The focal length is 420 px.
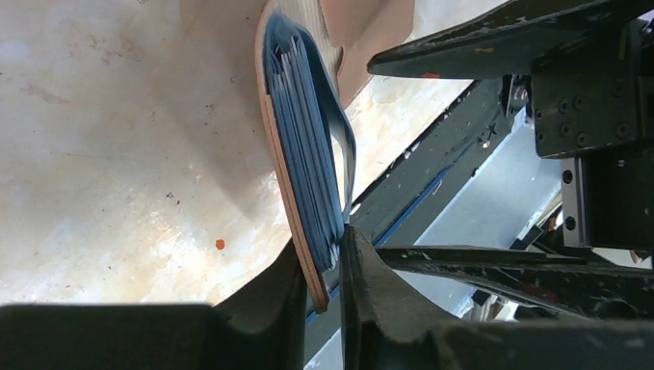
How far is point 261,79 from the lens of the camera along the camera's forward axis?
0.113 m

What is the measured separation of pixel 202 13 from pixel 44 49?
49 mm

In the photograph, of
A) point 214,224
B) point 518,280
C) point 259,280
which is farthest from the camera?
point 214,224

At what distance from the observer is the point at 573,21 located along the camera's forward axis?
0.432 feet

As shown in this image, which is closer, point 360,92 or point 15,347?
point 15,347

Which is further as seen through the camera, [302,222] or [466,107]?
[466,107]

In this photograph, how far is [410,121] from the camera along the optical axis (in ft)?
0.925

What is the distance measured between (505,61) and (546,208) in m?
0.801

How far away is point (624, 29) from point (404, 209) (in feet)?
0.704

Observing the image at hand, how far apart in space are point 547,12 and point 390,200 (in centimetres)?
19.6

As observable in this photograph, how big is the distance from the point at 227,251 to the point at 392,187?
0.140m

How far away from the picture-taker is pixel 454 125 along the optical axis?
332mm

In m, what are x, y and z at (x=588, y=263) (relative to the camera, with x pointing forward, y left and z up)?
(0.130, -0.082, -0.025)

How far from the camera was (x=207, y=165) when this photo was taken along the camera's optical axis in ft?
0.569

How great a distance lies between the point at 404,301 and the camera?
3.45 inches

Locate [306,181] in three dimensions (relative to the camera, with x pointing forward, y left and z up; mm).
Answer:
(110, 5, 1)

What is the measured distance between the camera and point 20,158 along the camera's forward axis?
0.398ft

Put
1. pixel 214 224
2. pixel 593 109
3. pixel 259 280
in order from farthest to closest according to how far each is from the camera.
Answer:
pixel 214 224 > pixel 593 109 > pixel 259 280

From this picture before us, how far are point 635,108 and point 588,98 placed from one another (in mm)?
19

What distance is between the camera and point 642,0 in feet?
0.391

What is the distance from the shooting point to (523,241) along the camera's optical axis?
0.791m

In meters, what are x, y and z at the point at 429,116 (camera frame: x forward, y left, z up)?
(0.296, -0.073, 0.049)

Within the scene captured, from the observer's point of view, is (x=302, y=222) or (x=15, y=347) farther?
(x=302, y=222)
